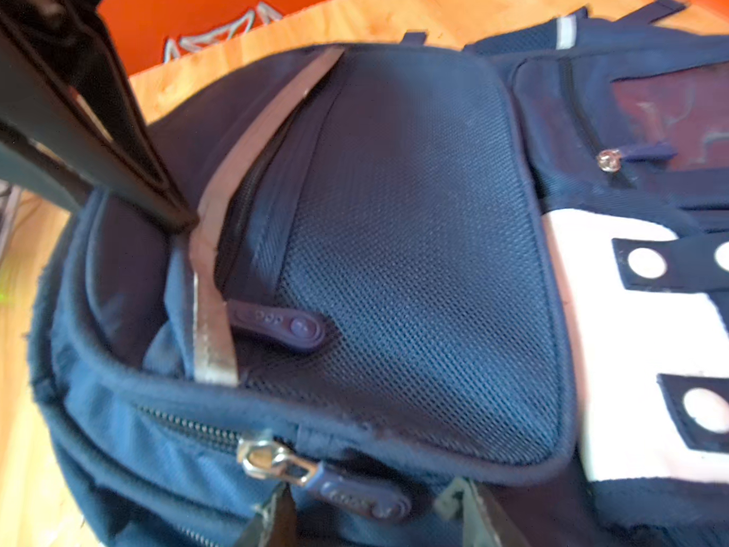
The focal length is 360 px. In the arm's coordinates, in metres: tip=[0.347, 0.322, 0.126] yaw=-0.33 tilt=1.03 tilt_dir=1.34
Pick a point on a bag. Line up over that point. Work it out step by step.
Bag: at (650, 176)
Where the gripper would land: (374, 497)
Error right in the image ≈ 0.136 m
Error up in the image ≈ 0.134 m
Image right, in the arm's axes = (cos(yaw), sin(yaw)) = (cos(-0.33), sin(-0.33)) = (0.946, -0.324)
Image up, in the arm's axes = (-sin(yaw), cos(yaw)) = (0.324, 0.946)
Move = error right × image right + error up × image up = 0.136 × (0.946, -0.324) + 0.134 × (0.324, 0.946) = (0.172, 0.083) m
New position = tip + move = (0.347, 0.322) + (0.172, 0.083) = (0.519, 0.405) m
Length of the move = √(0.172² + 0.083²) = 0.191 m
Lined up before moving (within 0.02 m)? 0.191 ≥ 0.02, so no
